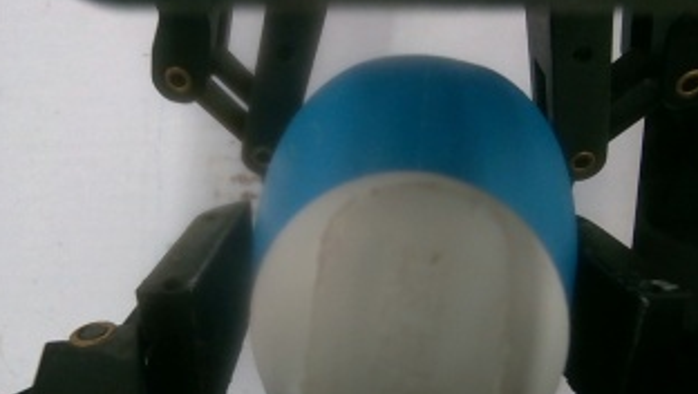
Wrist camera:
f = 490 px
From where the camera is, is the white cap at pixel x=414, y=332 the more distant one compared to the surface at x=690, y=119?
No
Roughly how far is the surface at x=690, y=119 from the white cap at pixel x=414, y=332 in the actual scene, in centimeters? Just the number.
45.0
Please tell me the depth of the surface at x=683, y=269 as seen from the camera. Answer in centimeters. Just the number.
38.6
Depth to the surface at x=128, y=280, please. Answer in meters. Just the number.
0.316
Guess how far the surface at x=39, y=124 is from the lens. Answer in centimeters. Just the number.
32.2
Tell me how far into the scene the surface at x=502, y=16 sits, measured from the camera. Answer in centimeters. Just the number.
30.2
